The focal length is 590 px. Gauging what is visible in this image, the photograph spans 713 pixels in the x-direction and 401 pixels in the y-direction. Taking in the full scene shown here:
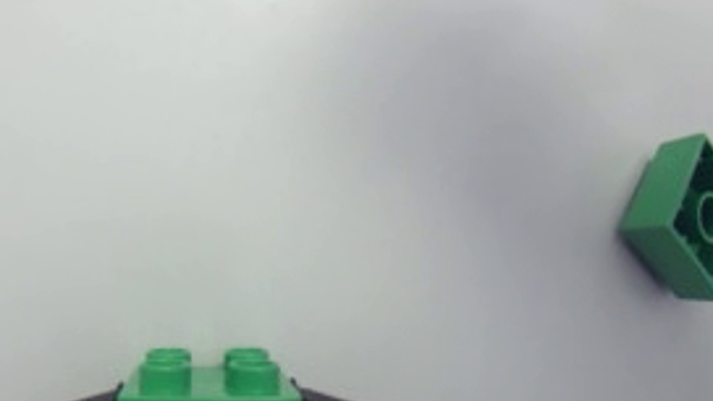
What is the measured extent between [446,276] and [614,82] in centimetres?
7.9

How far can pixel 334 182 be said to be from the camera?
0.134 metres

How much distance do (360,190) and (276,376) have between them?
0.163ft

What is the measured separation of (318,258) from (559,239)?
65 millimetres

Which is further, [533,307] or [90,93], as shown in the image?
[533,307]

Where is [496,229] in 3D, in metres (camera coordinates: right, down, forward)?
(0.035, 0.007, 0.145)

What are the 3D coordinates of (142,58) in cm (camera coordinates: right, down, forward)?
(-4.7, -3.3, 12.5)

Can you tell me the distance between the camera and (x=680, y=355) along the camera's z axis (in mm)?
161

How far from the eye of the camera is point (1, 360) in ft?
0.357

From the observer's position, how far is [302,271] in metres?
0.130

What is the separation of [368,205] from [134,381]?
2.53 inches

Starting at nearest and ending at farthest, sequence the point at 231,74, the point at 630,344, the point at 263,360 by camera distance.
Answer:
the point at 263,360
the point at 231,74
the point at 630,344

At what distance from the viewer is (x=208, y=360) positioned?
12.2cm

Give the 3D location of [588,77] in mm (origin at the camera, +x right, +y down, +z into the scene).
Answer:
(67, -35, 159)

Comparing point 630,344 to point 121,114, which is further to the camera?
point 630,344

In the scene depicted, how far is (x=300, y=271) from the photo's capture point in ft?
0.426

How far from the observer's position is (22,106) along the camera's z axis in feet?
0.380

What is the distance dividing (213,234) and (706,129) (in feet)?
0.524

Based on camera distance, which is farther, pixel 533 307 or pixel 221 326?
pixel 533 307

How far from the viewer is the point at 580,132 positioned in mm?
156

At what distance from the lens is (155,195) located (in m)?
0.122

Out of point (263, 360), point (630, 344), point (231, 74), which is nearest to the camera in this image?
point (263, 360)

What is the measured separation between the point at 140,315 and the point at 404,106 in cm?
7.8
